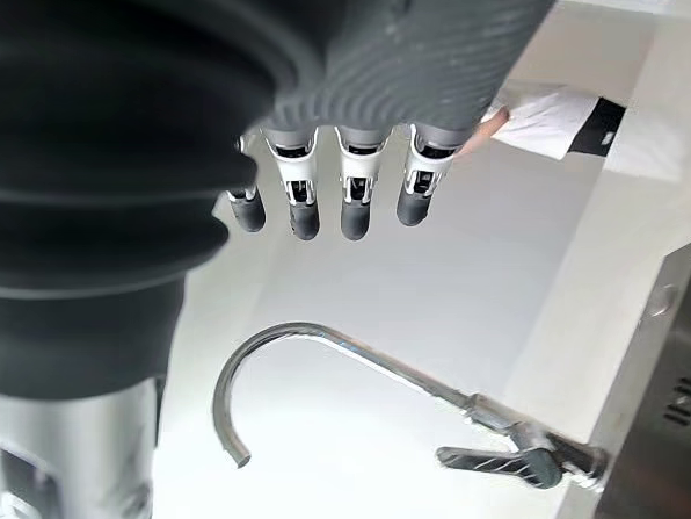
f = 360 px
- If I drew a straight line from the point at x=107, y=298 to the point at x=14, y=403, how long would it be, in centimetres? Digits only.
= 2.6
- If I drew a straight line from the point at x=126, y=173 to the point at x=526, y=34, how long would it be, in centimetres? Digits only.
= 7.5
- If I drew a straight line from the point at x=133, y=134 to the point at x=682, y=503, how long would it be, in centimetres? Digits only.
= 44.3
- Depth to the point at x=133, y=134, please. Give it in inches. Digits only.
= 2.0
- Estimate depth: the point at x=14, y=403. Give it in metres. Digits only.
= 0.057
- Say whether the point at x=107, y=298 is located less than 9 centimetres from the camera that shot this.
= yes
